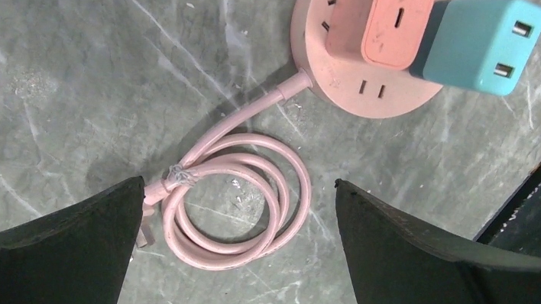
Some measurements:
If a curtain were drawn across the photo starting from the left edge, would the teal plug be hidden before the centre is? no
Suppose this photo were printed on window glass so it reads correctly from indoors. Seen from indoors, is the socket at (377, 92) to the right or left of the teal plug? left
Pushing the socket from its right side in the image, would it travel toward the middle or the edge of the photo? the middle
